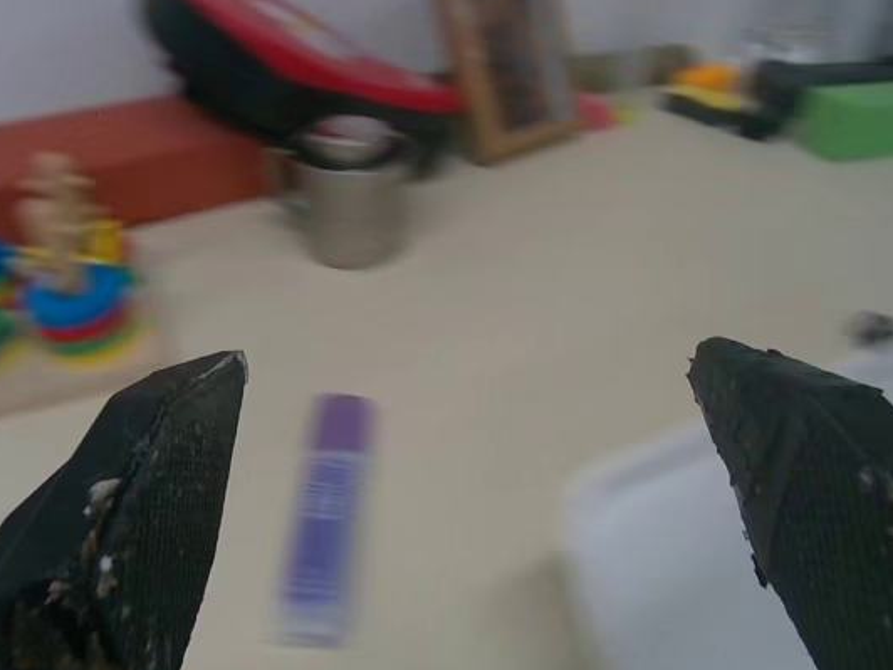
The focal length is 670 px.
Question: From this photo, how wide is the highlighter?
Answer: Just about 2.7cm.

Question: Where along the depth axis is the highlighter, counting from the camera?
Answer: Its depth is about 28.1cm.

